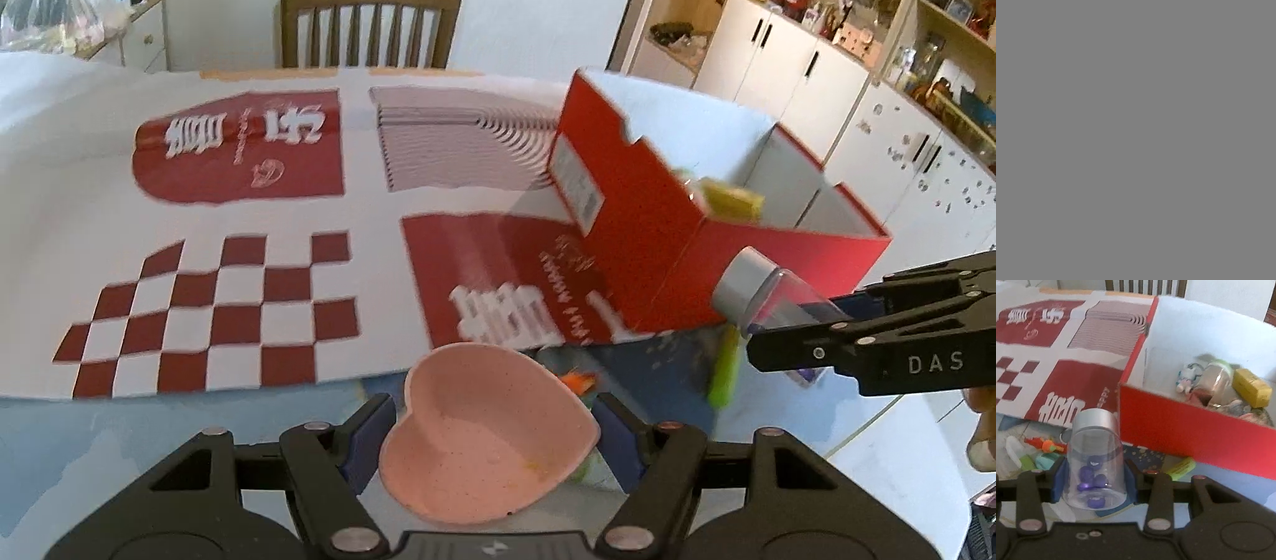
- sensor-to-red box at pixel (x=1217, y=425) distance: 19 centimeters.
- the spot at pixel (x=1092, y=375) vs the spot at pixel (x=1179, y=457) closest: The spot at pixel (x=1179, y=457).
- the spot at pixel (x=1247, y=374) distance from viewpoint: 32 centimeters.
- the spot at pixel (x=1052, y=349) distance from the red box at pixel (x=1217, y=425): 33 centimeters.
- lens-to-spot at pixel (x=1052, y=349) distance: 38 centimeters.
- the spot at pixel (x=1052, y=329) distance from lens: 42 centimeters.
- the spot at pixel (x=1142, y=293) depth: 110 centimeters.
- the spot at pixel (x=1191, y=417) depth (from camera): 20 centimeters.
